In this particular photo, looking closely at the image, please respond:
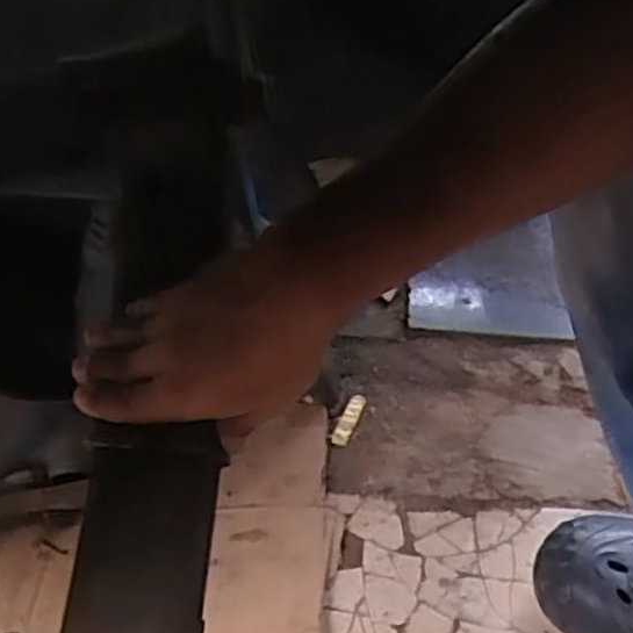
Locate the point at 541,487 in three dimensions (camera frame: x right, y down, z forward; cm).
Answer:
(20.2, 15.3, 71.1)

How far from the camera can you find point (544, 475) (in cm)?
71.9

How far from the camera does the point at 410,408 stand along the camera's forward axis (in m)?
0.797

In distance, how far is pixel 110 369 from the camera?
440 millimetres

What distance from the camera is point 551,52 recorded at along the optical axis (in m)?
0.341

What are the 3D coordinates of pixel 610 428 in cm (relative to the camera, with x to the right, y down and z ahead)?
(17.2, 6.5, 46.8)

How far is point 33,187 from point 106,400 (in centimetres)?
49.3

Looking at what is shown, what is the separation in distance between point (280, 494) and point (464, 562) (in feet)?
0.589

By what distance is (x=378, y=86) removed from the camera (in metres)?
0.980

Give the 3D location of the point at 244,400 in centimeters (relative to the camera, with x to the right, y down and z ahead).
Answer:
(-3.3, 3.9, 37.5)

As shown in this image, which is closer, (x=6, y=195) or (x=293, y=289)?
(x=293, y=289)

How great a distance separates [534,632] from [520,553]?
70 mm

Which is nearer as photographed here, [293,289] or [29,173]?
[293,289]

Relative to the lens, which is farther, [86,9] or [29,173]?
[29,173]

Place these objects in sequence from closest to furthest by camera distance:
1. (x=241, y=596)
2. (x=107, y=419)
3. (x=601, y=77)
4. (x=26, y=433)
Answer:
(x=601, y=77), (x=107, y=419), (x=241, y=596), (x=26, y=433)

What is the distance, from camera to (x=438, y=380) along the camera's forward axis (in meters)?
0.812

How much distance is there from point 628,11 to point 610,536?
16.35 inches

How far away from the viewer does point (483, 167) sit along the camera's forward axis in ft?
1.151

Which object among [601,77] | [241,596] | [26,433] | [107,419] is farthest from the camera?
[26,433]

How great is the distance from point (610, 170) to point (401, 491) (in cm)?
45.3

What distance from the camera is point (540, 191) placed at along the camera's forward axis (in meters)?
0.346

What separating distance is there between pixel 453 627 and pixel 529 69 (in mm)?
459

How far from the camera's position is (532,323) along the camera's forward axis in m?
0.843
